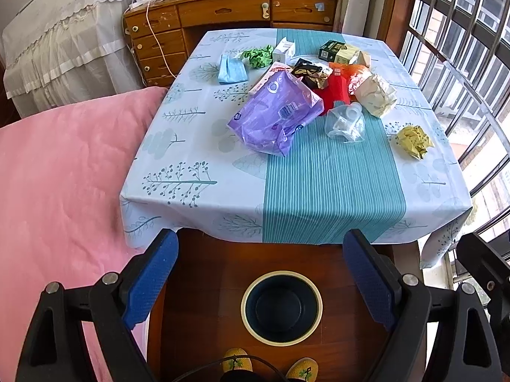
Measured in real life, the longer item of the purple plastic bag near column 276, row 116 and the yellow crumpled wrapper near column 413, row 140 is the purple plastic bag.
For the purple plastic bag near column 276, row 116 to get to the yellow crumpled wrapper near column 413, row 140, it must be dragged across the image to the right.
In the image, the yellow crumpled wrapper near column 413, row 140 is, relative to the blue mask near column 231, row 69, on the right.
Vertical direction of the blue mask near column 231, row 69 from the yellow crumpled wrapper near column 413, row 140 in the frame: up
